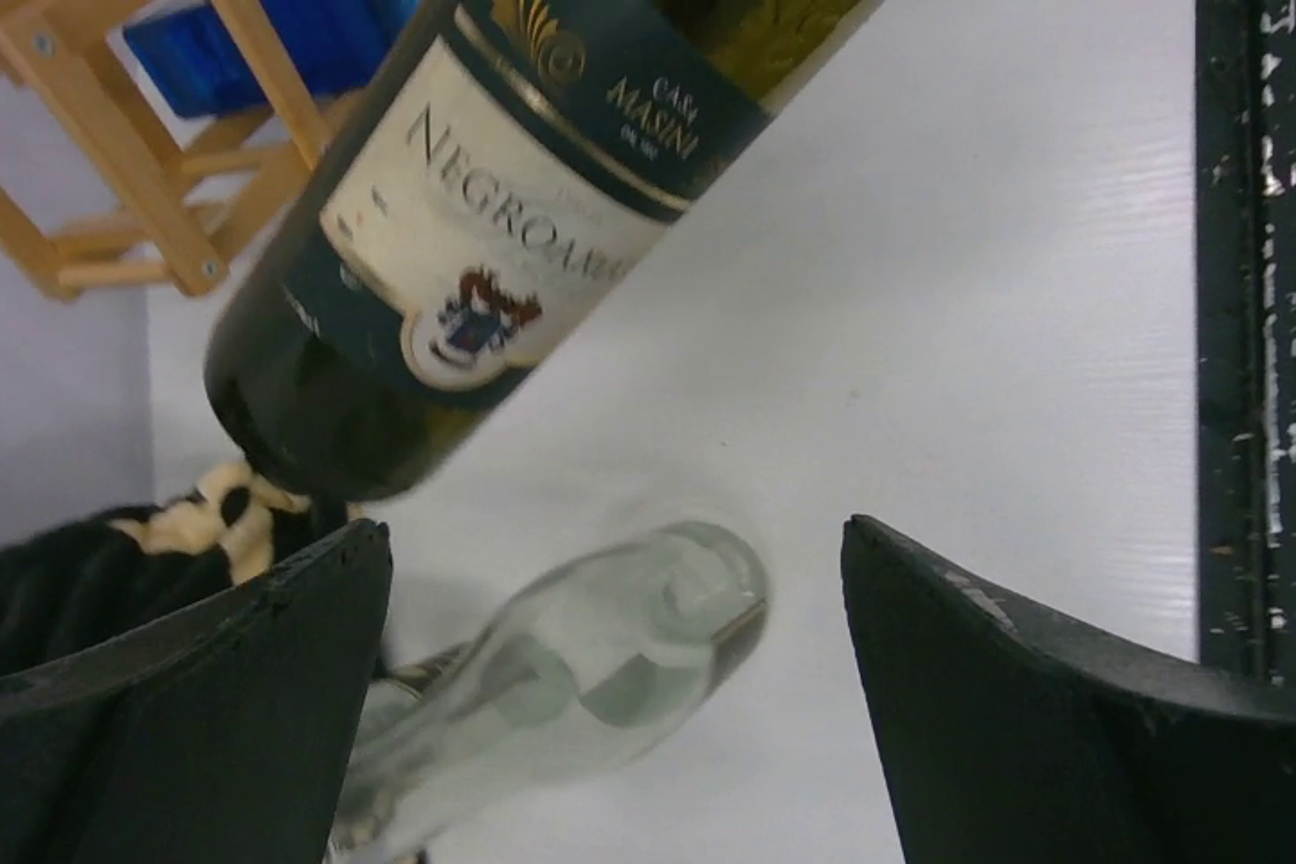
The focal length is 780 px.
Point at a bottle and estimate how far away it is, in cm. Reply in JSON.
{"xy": [555, 117], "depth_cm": 14.5}
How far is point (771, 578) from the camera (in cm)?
41.2
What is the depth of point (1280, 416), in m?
0.316
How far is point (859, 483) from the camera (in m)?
0.391
